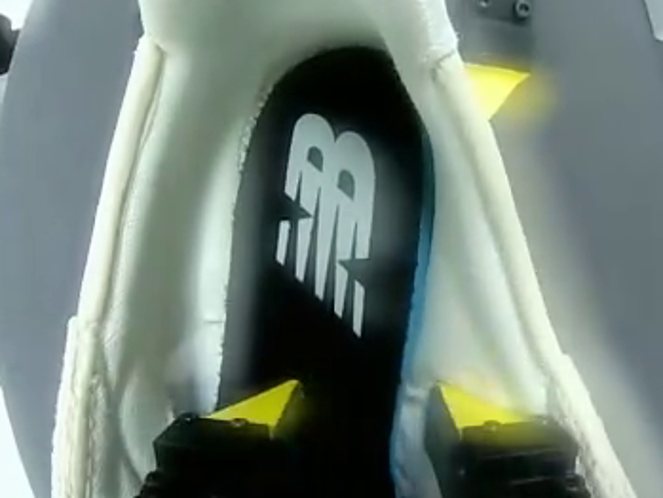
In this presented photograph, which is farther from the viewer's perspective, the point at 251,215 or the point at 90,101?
the point at 90,101

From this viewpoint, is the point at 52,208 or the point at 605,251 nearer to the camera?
the point at 605,251

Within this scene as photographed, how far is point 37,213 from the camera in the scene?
0.542 ft

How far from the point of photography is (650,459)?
5.42 inches

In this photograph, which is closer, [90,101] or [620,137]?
[620,137]

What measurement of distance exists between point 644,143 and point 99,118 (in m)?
0.26

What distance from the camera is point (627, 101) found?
0.14m

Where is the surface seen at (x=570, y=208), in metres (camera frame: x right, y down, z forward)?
(0.097, -0.017, 0.142)

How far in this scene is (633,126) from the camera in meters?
0.14

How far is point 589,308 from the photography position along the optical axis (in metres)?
0.14

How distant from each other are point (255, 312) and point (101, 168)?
0.10 metres

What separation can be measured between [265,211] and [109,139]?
95mm

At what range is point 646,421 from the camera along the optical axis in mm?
138

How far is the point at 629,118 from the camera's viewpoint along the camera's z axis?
0.14m

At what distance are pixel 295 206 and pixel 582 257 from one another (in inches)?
4.58

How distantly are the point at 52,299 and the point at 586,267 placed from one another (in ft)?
0.81

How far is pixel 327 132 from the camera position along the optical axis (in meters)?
0.12

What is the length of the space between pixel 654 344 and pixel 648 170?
0.08 metres

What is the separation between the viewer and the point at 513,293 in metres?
0.09

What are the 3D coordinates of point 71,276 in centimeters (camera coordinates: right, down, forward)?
(-12.5, 1.4, 16.3)

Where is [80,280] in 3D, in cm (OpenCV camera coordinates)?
(-11.9, 1.5, 16.2)
